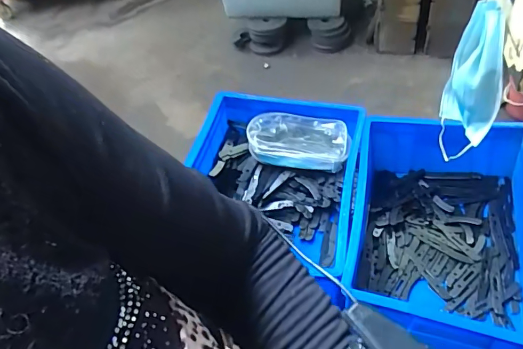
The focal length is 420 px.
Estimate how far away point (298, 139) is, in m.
0.795
